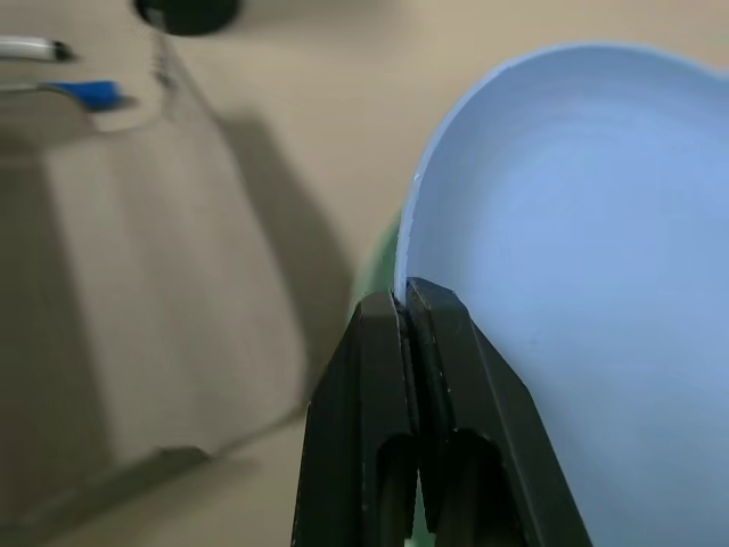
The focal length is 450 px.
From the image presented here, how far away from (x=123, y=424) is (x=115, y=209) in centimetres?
9.3

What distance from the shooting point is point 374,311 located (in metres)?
0.077

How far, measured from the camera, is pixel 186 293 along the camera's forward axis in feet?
0.607

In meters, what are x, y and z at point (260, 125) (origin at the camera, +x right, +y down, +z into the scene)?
(-0.048, -0.072, 0.218)

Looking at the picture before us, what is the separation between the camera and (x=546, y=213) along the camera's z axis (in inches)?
5.22

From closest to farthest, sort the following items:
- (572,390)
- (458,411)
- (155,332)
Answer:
(458,411), (572,390), (155,332)

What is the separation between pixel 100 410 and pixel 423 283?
0.138 m

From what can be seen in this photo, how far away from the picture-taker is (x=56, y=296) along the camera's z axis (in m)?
0.182

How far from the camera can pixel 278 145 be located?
0.214 m

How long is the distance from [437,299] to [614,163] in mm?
105

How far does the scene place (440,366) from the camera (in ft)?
0.217

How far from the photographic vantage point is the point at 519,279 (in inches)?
4.80

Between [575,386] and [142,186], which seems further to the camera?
[142,186]

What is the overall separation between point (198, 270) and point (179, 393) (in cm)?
5.0

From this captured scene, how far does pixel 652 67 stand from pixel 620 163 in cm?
3.1

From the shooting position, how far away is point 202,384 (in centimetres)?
17.2

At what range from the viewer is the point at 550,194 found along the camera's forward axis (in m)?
0.135

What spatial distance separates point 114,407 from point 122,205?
88mm

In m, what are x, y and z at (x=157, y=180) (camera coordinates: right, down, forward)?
(-0.090, -0.042, 0.201)

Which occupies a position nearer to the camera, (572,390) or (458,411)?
(458,411)

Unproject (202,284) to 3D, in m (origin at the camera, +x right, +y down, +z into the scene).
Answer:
(-0.065, 0.004, 0.186)

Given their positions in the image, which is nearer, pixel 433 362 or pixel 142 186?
pixel 433 362

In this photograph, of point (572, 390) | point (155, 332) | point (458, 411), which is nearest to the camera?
point (458, 411)
